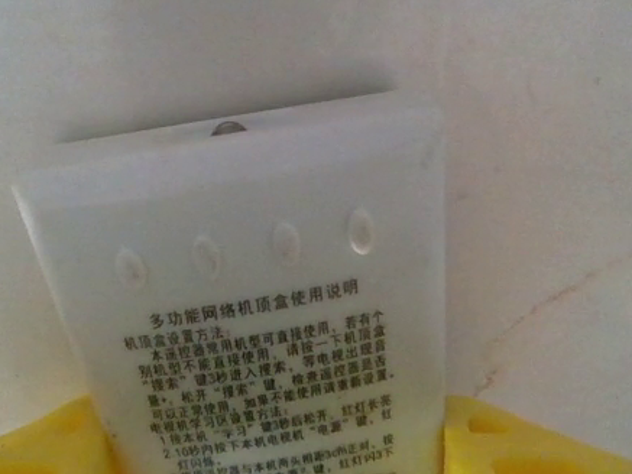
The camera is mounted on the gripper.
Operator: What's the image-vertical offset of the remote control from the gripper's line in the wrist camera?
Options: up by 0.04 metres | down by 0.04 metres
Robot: up by 0.04 metres
